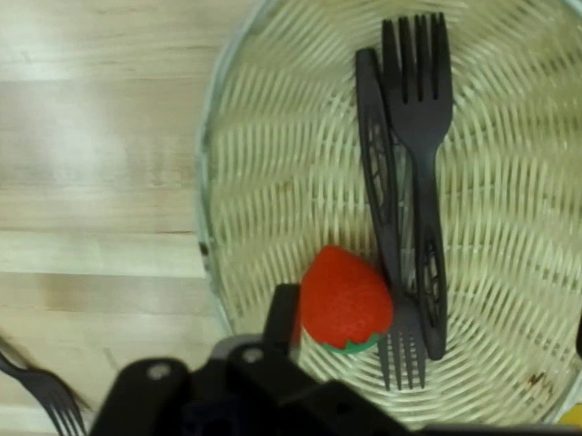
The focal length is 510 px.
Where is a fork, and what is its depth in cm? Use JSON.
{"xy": [417, 81], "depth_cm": 21.0}
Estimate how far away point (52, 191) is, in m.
0.263
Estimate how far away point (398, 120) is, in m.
0.213
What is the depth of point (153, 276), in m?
0.281
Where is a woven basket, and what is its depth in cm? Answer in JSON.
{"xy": [541, 178], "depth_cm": 23.1}
